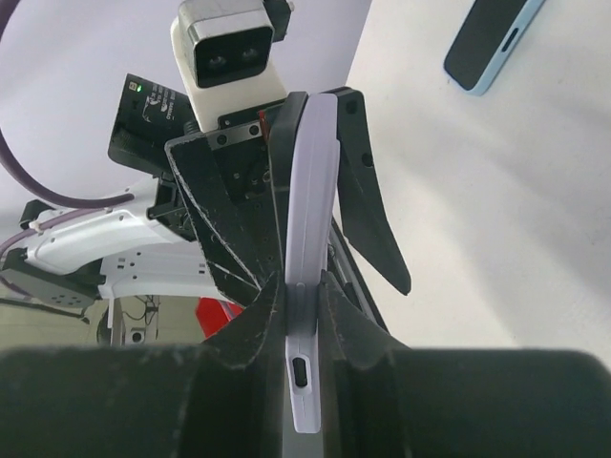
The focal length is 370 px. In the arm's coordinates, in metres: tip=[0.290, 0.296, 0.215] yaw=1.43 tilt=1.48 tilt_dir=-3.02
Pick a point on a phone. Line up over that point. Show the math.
Phone: at (495, 24)
Spot straight below the gripper: right of the image
Error right in the image ≈ -0.015 m
Error up in the image ≈ 0.248 m
Image right, in the arm's axes = (cos(yaw), sin(yaw)) = (cos(1.43), sin(1.43)) = (0.140, 0.990)
Image up, in the arm's axes = (-sin(yaw), cos(yaw)) = (-0.990, 0.140)
Move = error right × image right + error up × image up = -0.015 × (0.140, 0.990) + 0.248 × (-0.990, 0.140) = (-0.248, 0.020) m
New position = tip + move = (0.290, 0.296) + (-0.248, 0.020) = (0.042, 0.316) m
Distance to move = √((-0.248)² + 0.020²) = 0.249 m
Lined up before the move (within 0.02 m)? 0.249 ≥ 0.02, so no
